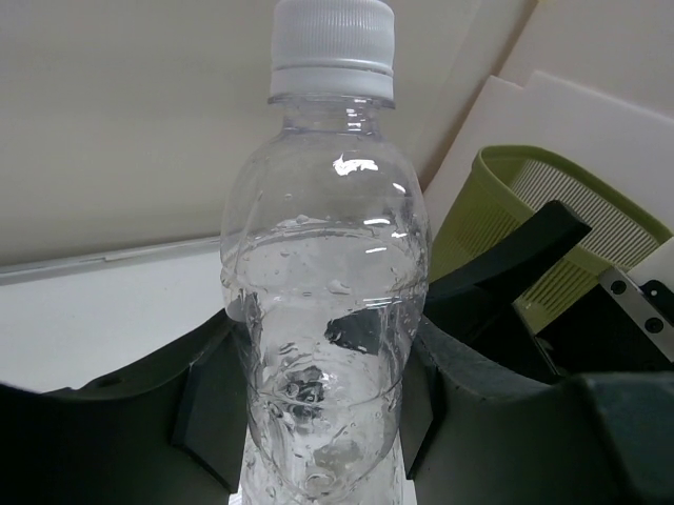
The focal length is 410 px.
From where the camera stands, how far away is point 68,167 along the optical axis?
50.1 cm

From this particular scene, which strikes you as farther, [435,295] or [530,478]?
[435,295]

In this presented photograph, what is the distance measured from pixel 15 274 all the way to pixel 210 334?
1.829ft

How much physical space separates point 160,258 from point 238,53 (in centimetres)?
31.0

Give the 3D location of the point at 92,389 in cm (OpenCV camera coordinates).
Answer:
(-4.1, 2.2, 6.7)

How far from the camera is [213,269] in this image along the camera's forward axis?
627 millimetres

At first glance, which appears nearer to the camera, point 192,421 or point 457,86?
point 192,421

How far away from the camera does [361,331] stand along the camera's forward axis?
3.76 inches

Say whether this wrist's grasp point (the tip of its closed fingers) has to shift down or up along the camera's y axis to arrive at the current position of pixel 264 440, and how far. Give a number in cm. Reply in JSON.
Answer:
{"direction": "down", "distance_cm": 3.1}

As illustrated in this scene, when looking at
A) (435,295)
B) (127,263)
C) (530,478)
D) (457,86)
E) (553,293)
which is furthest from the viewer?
(457,86)

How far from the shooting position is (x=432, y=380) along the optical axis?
0.07m

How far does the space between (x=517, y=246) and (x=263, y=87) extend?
0.49 meters

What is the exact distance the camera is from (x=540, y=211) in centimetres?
18.6

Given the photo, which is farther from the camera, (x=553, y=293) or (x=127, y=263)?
(x=127, y=263)

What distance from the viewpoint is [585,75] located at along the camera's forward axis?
2.305 ft

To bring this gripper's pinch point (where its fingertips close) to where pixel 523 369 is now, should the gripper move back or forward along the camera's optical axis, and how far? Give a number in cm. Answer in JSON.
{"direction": "forward", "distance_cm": 3.9}

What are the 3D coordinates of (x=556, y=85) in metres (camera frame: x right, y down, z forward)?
(0.388, -0.310, 0.731)

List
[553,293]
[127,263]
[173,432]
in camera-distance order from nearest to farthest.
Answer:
[173,432]
[553,293]
[127,263]

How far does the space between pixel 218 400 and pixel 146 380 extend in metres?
0.02

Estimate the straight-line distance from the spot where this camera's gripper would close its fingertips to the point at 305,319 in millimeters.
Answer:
57

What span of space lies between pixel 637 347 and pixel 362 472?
5.40 inches

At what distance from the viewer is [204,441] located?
0.08 m

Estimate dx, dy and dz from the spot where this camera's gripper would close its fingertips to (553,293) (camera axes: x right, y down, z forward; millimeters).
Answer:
(240, 22, 301)

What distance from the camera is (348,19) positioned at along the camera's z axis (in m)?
0.09

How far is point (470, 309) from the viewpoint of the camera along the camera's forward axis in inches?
7.44

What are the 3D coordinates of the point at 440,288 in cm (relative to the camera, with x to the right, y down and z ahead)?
(4.4, 1.3, 18.1)

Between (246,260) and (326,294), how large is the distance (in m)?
0.02
